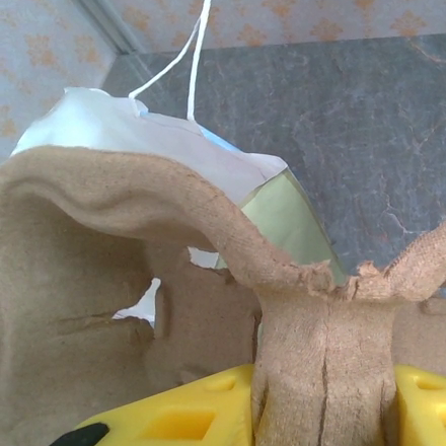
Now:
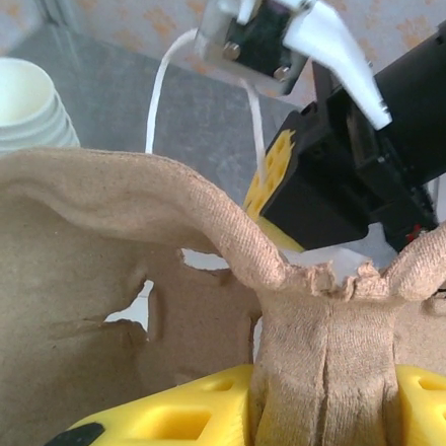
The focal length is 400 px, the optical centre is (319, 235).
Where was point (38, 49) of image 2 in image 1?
[117, 81]
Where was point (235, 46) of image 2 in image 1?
out of view
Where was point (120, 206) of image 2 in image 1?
moved
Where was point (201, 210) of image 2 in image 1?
moved
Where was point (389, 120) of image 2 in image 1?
out of view
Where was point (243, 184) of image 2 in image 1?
[321, 140]
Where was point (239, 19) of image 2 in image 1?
out of view
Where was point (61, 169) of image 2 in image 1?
moved
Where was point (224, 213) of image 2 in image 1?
moved
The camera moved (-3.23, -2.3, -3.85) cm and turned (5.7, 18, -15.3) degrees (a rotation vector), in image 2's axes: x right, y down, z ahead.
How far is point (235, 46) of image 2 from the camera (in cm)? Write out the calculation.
Match in image 1: out of view, so can't triangulate
Depth by eye ≈ 13.7 cm
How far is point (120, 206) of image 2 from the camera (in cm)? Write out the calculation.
Match in image 1: it moved, so can't triangulate
Depth by eye ≈ 8.4 cm
